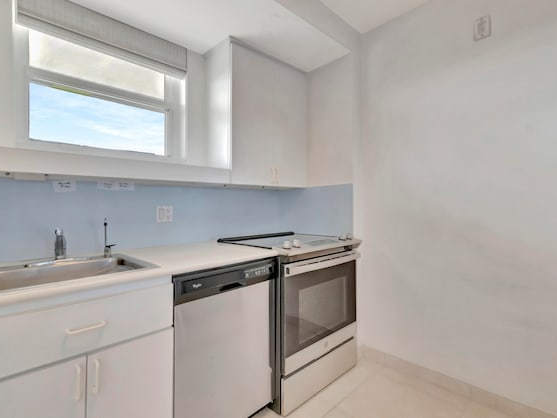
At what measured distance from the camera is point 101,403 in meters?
1.08

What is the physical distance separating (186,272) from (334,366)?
52.2 inches

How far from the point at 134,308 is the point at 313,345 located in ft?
3.76

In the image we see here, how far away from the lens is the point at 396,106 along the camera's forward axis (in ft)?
6.87

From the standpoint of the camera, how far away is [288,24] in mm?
1827

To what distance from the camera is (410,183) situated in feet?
6.61

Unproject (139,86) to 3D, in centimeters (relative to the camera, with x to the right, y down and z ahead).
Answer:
(-96, -85, 195)

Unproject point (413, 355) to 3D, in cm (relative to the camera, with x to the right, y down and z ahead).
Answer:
(97, 106, 201)

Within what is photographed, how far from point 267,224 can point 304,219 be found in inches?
13.8

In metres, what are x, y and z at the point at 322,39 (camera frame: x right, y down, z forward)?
(0.32, -1.22, 2.02)

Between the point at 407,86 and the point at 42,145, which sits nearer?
the point at 42,145

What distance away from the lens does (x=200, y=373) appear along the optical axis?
135 cm

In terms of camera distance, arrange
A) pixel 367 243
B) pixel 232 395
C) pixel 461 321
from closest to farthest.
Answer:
pixel 232 395, pixel 461 321, pixel 367 243

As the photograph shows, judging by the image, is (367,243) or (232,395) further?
(367,243)

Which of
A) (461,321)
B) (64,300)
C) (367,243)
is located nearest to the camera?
(64,300)

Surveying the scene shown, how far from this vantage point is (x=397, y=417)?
5.28 ft

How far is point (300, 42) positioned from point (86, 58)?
1.40m

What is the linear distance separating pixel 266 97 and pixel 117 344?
1.81 metres

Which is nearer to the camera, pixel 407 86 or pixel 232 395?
pixel 232 395

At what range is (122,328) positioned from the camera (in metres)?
1.13

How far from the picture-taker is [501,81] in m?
1.64

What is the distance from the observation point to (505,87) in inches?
64.0

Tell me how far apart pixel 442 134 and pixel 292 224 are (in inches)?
54.4
